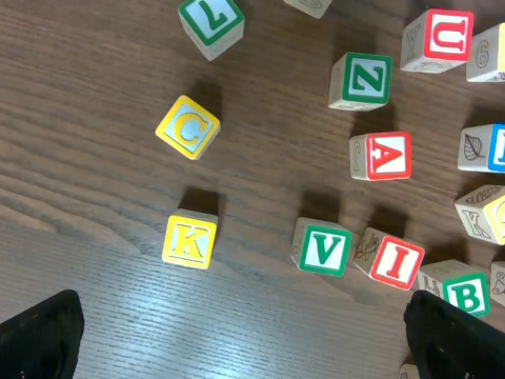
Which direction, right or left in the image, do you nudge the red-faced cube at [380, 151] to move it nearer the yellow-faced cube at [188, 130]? left
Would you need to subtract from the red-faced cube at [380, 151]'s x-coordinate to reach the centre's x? yes
